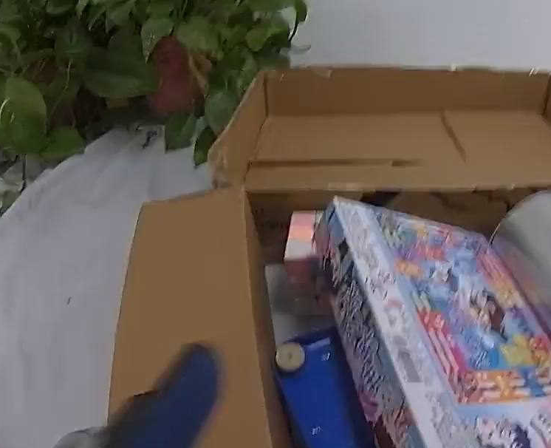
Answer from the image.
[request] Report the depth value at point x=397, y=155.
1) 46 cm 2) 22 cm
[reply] 1
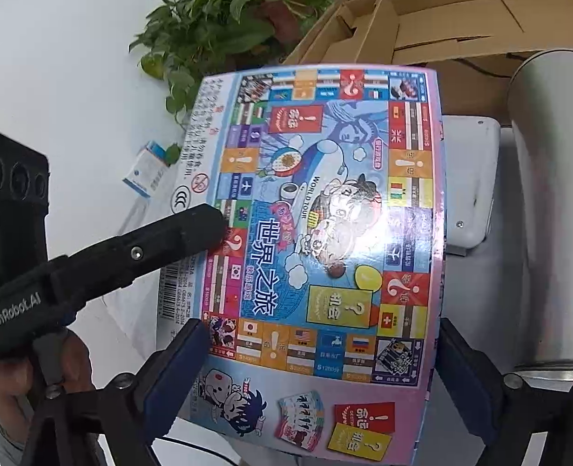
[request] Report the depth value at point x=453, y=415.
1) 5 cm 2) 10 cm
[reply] 2
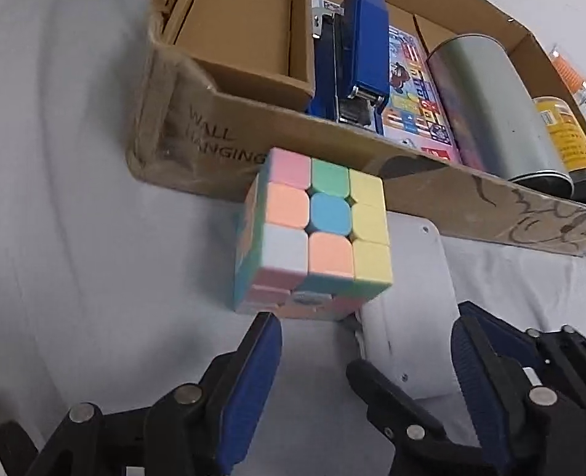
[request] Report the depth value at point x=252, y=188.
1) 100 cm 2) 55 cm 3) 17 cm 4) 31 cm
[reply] 3
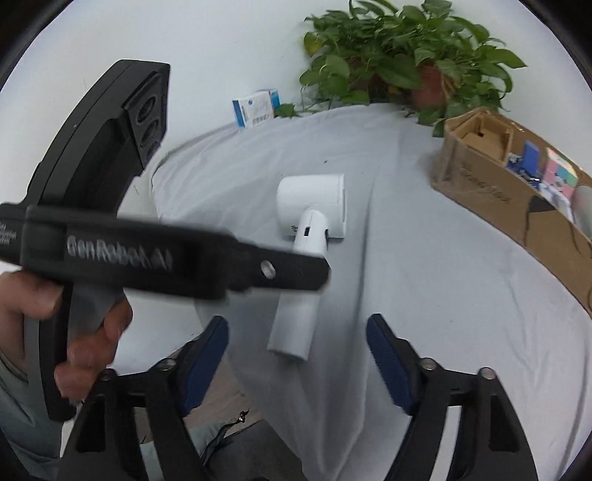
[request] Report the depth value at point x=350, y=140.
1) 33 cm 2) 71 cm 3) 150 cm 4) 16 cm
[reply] 1
